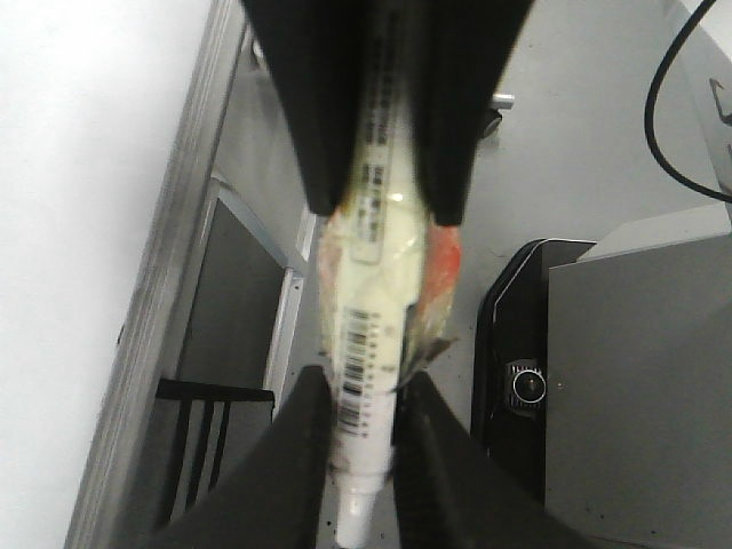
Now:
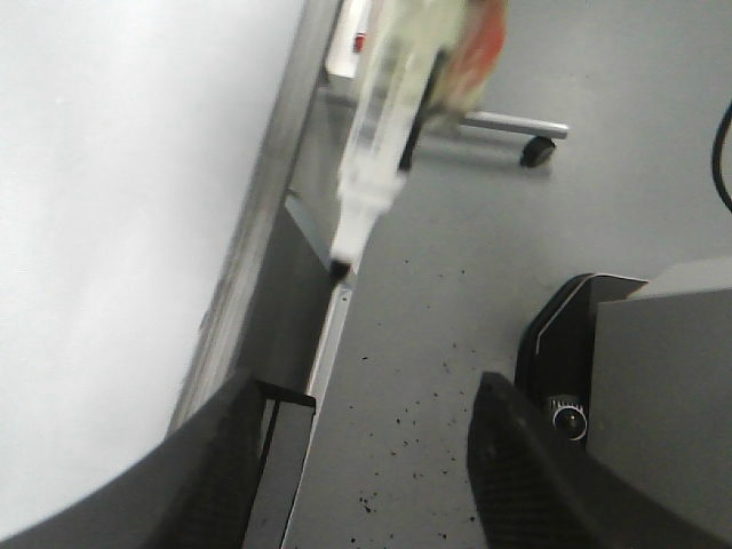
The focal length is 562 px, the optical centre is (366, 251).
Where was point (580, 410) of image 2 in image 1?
[539, 372]
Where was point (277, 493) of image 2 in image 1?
hidden
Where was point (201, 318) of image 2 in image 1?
[119, 333]
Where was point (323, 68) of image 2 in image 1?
[235, 54]
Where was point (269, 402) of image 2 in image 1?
[217, 404]
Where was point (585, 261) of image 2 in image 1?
[537, 228]
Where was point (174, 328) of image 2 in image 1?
[89, 345]
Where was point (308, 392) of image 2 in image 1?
[265, 387]
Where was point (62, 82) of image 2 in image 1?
out of view
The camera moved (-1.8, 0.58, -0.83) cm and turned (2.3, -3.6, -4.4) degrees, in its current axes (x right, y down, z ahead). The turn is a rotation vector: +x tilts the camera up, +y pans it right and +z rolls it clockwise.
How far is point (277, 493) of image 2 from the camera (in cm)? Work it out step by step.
Match in image 1: hidden, so can't triangulate
Depth by eye ≈ 52.3 cm
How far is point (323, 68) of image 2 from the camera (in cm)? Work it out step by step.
Match in image 1: (235, 54)
Lens distortion: small
With the camera's turn undone = (235, 54) rotated by (-2.3, 3.6, 4.4) degrees = (287, 73)
Shift in x = 287 - 323 = -36 px
Pixels from centre = 287 - 366 = -79 px
Depth = (focal length × move right - pixels from centre × move ahead) / shift = (562 × (-1.8) - (-79) × (-0.83)) / (-36) = (-1011.6 - 65.57) / (-36) = -1077.17 / (-36) = 29.9 cm
